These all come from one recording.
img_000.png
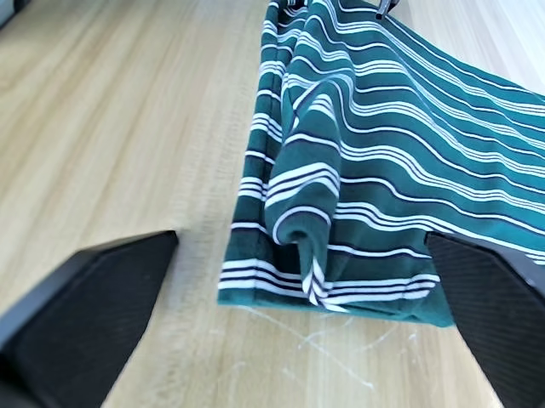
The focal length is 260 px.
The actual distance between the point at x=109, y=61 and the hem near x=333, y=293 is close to 16 cm.
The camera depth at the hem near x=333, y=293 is 10 cm.
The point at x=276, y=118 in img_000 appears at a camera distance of 13 cm.
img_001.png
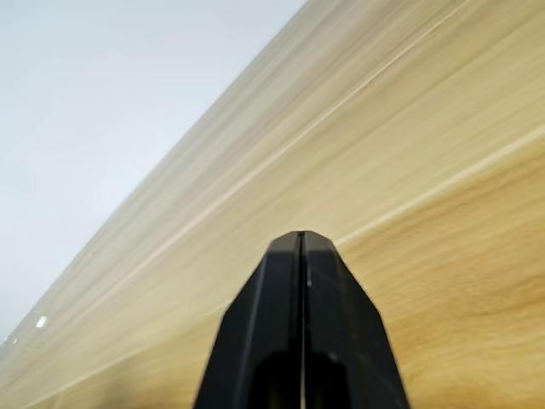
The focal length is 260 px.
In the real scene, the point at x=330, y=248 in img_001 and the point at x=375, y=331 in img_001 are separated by 3 cm, point to point.
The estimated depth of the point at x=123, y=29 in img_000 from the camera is 14 cm.
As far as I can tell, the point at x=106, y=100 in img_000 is 12 cm from the camera.
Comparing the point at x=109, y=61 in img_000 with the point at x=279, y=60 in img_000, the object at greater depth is the point at x=279, y=60 in img_000.
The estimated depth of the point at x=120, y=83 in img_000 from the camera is 13 cm.
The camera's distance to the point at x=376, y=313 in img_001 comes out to 6 cm.
